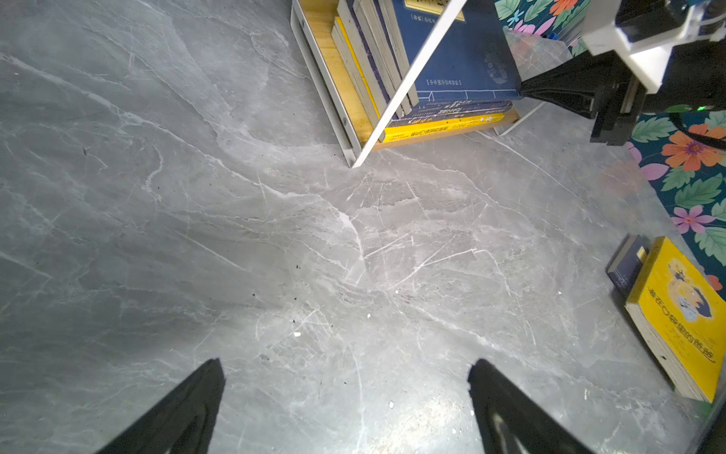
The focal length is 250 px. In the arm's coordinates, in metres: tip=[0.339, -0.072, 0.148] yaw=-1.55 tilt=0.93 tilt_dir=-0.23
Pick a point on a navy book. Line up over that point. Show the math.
Navy book: at (470, 71)
Spot straight below the gripper: (294, 363)
Gap right in the picture: about 0.151 m
Gap up in the picture: about 0.263 m
Picture right, in the arm's axes = (cos(yaw), sin(yaw)) = (cos(-1.55), sin(-1.55)) = (0.021, -1.000)
Picture up, in the arm's axes = (-sin(yaw), cos(yaw)) = (1.000, 0.021)
Move = gap right * picture right + gap up * picture up = 0.151 * (0.021, -1.000) + 0.263 * (1.000, 0.021) = (0.266, -0.145) m
New position = tip + move = (0.339, -0.072) + (0.266, -0.145) = (0.605, -0.217) m
Length of the move = sqrt(0.266^2 + (-0.145)^2) = 0.303 m
Lined up already (within 0.02 m)? 0.303 >= 0.02, so no
